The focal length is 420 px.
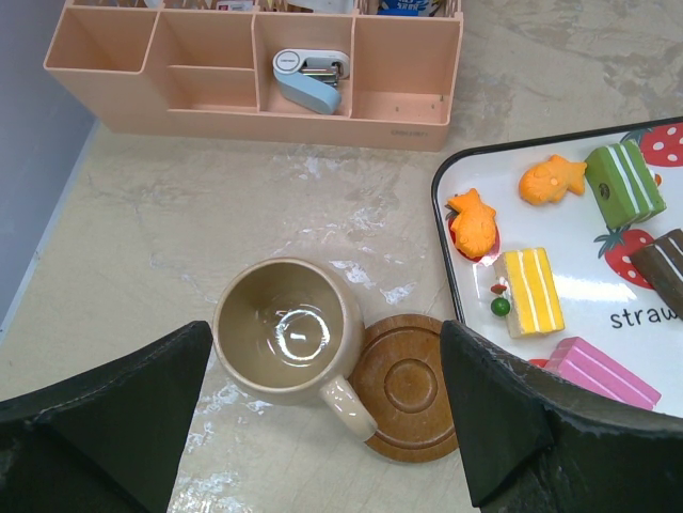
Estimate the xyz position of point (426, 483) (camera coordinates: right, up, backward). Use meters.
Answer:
(0.059, -0.166, -0.306)

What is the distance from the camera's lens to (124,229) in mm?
379

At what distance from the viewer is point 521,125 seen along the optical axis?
1.257 ft

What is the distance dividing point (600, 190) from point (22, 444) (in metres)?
0.396

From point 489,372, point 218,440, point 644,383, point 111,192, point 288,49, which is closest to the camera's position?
point 489,372

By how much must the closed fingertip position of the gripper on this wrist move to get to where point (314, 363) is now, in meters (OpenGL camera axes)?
(-0.018, -0.057, -0.179)

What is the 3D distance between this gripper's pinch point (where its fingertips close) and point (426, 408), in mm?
200

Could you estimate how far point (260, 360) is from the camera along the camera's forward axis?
31.2 centimetres

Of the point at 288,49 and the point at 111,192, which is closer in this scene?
the point at 288,49

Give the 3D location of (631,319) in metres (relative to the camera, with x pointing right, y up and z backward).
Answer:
(0.226, -0.047, -0.326)

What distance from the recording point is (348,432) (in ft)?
1.047

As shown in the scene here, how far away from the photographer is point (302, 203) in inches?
14.73

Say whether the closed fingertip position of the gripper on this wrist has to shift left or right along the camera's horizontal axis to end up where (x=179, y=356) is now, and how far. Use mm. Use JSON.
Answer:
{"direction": "left", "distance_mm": 40}

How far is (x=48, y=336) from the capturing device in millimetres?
355

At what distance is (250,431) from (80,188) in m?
0.279

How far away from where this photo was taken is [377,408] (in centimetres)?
31.5

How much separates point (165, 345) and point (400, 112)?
337mm

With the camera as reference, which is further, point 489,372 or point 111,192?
point 111,192

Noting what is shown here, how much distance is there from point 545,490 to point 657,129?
0.405 m

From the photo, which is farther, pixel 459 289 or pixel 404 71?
pixel 404 71

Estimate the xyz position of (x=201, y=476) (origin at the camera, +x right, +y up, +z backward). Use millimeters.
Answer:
(-112, -166, -317)

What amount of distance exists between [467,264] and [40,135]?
425 mm

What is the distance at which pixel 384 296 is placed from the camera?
0.347 m

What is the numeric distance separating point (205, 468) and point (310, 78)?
0.325 metres

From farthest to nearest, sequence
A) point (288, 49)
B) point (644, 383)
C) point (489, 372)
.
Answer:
point (288, 49) > point (644, 383) > point (489, 372)

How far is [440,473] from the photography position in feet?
1.009

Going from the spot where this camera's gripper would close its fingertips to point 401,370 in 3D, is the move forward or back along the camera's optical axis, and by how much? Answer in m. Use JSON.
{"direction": "forward", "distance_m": 0.175}
